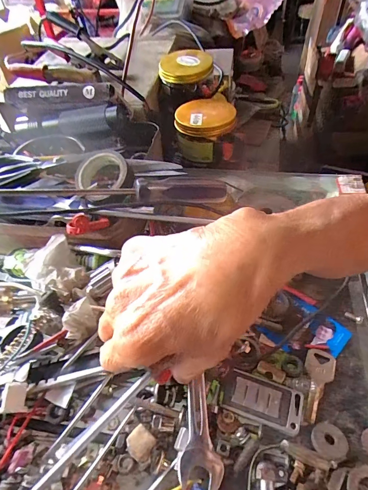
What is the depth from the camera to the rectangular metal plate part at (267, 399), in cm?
24.0
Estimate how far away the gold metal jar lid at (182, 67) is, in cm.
47.9
